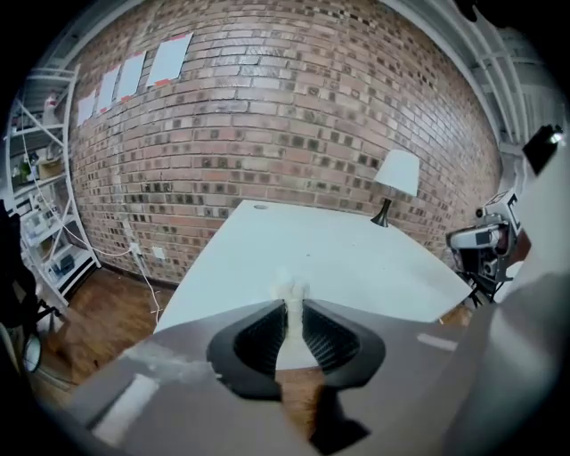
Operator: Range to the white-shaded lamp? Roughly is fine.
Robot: 45cm
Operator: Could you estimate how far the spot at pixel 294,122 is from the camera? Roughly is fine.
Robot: 48cm
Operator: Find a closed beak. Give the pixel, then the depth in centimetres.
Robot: Closed beak not visible
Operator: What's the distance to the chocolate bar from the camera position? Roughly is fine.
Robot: Not in the image
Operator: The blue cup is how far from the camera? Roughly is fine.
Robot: Not found
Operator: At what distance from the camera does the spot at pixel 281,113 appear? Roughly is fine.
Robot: 45cm
